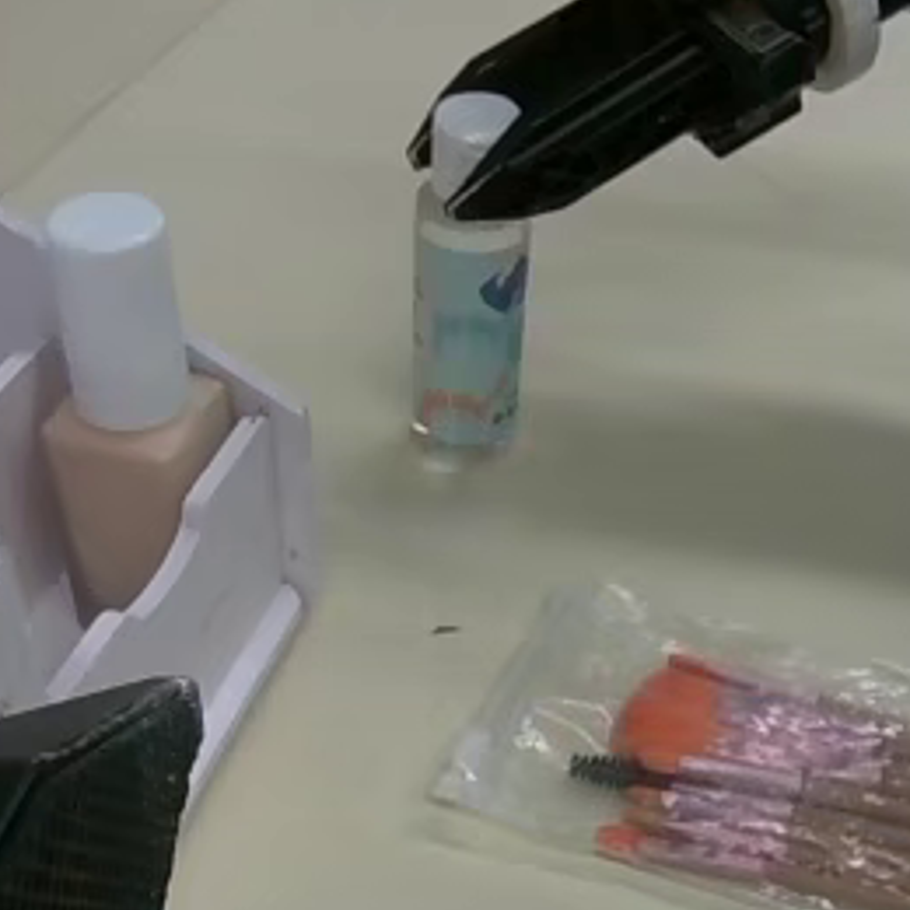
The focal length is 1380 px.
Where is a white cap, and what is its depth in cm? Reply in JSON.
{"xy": [110, 278], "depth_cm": 28.1}
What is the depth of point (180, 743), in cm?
9.9
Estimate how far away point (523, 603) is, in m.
0.372
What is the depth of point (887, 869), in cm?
31.1
